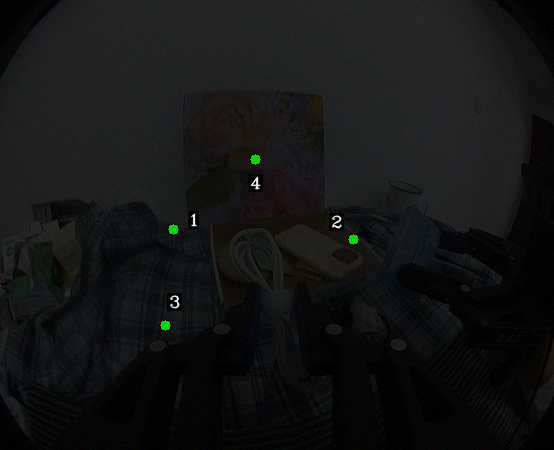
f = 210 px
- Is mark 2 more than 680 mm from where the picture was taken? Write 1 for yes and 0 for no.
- 0
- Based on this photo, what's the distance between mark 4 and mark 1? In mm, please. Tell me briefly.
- Somewhere around 207 mm.
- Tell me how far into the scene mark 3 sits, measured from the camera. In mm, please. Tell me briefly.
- About 224 mm.
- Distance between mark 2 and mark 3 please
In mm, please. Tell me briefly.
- Roughly 327 mm.
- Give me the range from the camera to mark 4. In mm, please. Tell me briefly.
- 405 mm, roughly.
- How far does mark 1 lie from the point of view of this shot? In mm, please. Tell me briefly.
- I'd estimate 348 mm.
